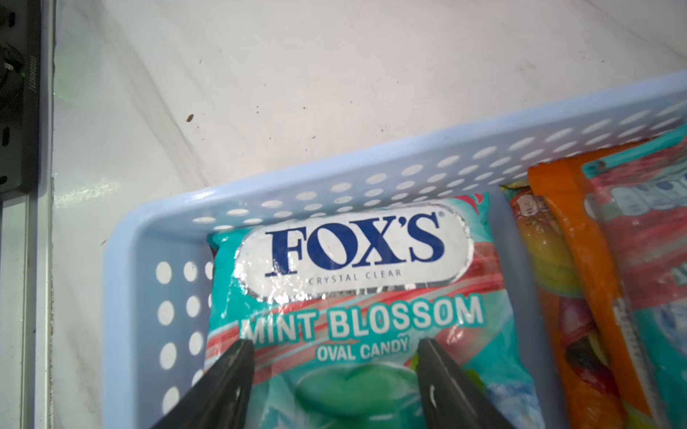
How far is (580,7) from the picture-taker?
186 mm

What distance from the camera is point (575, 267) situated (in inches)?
4.86

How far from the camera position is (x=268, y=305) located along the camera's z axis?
0.094 m

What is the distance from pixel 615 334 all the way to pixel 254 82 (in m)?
0.251

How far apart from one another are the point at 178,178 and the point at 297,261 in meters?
0.139

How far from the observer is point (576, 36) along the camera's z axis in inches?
7.15

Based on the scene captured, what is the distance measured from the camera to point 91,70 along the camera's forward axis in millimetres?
202

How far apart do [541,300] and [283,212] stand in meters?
0.150

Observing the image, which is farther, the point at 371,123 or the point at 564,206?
the point at 371,123

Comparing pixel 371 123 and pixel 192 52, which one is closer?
pixel 371 123

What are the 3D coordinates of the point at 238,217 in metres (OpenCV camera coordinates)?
(-0.045, 0.001, 0.103)

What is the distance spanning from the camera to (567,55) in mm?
179

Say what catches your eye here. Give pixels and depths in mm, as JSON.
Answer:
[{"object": "orange-edged bag", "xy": [579, 258], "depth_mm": 118}]

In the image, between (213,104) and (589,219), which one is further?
(213,104)

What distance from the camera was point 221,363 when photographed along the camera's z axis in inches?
3.06

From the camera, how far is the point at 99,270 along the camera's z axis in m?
0.169

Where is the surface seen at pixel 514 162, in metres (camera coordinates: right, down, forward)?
(0.082, -0.024, 0.121)

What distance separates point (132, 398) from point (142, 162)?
165 millimetres
